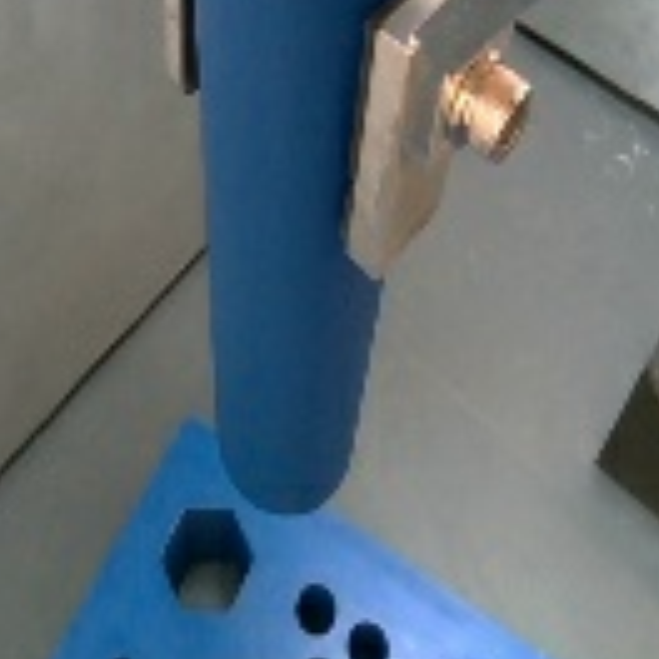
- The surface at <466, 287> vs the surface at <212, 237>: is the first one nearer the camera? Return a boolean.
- false
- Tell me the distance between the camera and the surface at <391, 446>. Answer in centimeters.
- It's about 46.1 centimetres away.
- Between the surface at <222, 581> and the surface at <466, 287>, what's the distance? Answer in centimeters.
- My estimate is 21.5 centimetres.
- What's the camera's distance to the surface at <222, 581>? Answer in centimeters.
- 41.4 centimetres, roughly.
